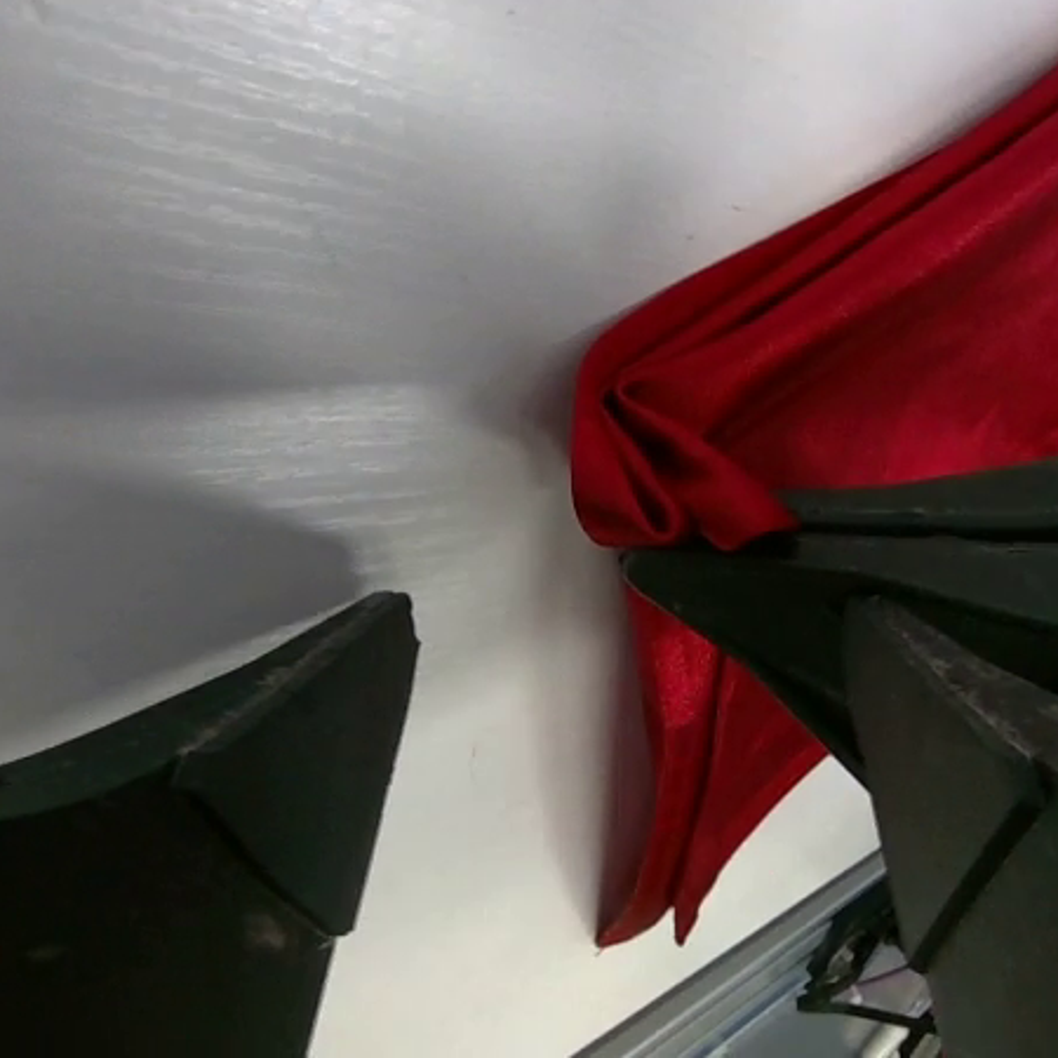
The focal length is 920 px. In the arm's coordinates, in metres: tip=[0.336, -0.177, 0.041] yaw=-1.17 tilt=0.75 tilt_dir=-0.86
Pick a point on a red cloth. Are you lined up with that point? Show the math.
Red cloth: pixel (925, 330)
Going straight down, the gripper lands at: (515, 514)
Offset right in the picture ≈ 0.113 m
Offset up in the picture ≈ 0.000 m
Picture right, in the arm's axes = (cos(yaw), sin(yaw)) = (cos(-1.17), sin(-1.17)) = (0.390, -0.921)
Picture up, in the arm's axes = (-sin(yaw), cos(yaw)) = (0.921, 0.390)
Move = offset right × picture right + offset up × picture up = 0.113 × (0.390, -0.921) + 0.000 × (0.921, 0.390) = (0.044, -0.104) m
New position = tip + move = (0.336, -0.177) + (0.044, -0.104) = (0.380, -0.281) m
Length of the move = √(0.044² + (-0.104)²) = 0.113 m
Lined up (within 0.02 m)? 0.113 ≥ 0.02, so no
